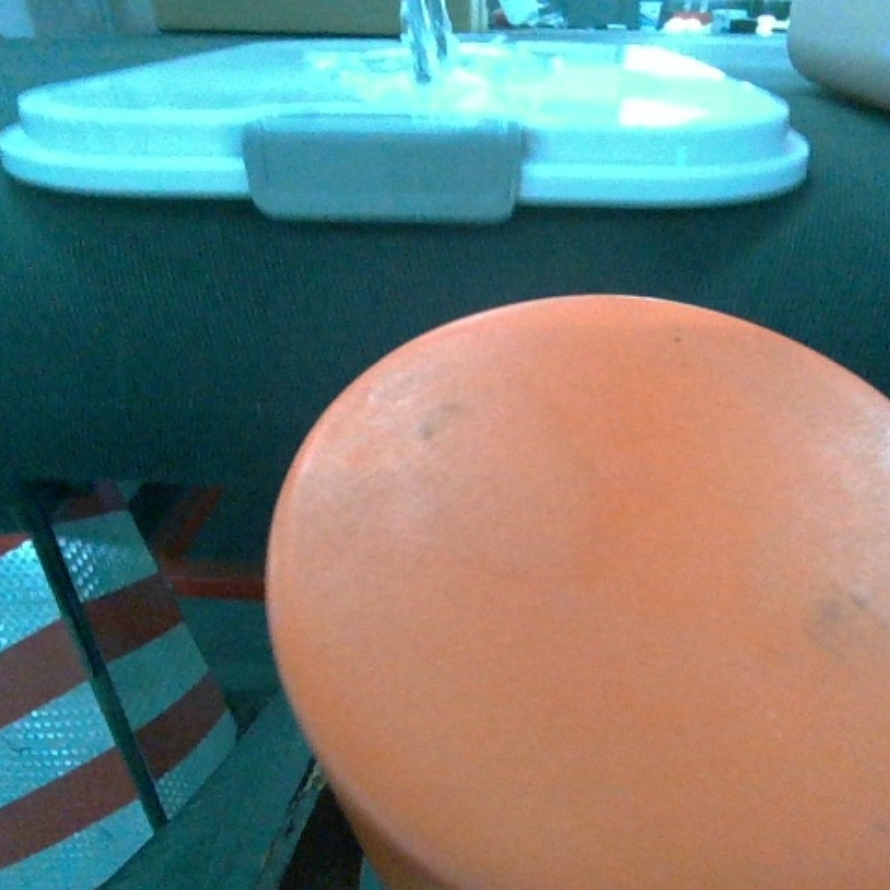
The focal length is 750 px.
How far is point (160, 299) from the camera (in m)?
0.179
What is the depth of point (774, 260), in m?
0.182
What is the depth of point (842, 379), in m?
0.066
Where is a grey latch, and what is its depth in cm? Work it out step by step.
Position in the image: (382, 169)
Endpoints: (245, 169), (521, 169)
Span in the image = 521 - 245 = 276 px
True span ≈ 6.1 cm
Distance = focal length · true span / span in the image = 750 · 6.1 / 276 = 16.6 cm
